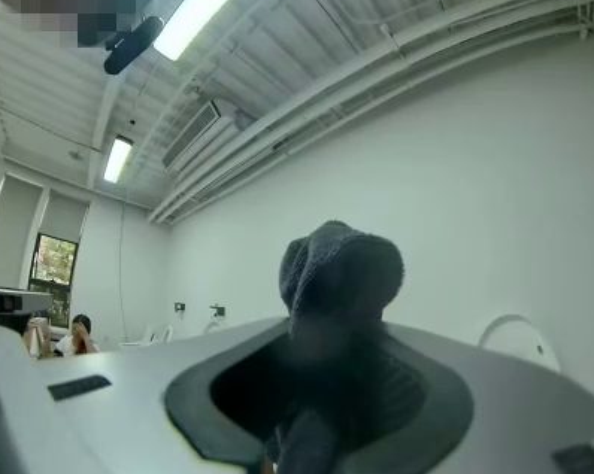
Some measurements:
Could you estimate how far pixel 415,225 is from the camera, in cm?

120cm

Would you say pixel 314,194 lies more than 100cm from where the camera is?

yes

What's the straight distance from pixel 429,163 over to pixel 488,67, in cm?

86cm

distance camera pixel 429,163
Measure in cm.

121cm

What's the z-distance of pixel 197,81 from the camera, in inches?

63in

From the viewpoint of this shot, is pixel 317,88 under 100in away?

yes

